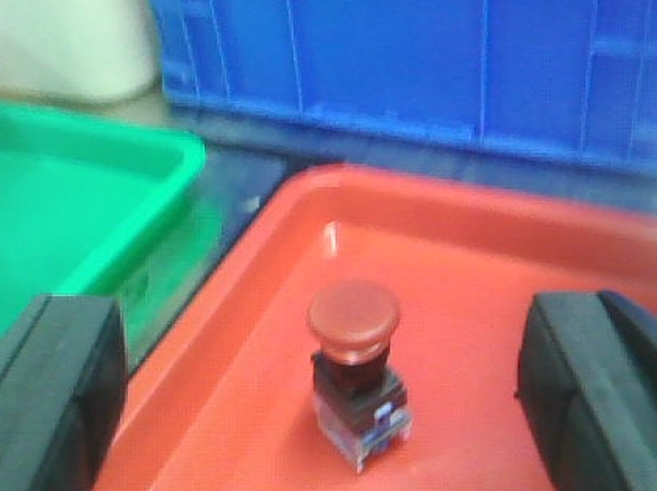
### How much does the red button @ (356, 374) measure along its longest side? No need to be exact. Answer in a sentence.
The estimate for the length of the red button @ (356, 374) is 8 cm.

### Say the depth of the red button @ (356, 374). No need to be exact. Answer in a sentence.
The camera depth at the red button @ (356, 374) is 31 cm.

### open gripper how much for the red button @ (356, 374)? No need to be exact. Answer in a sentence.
In reality, the red button @ (356, 374) is 4 cm wide.

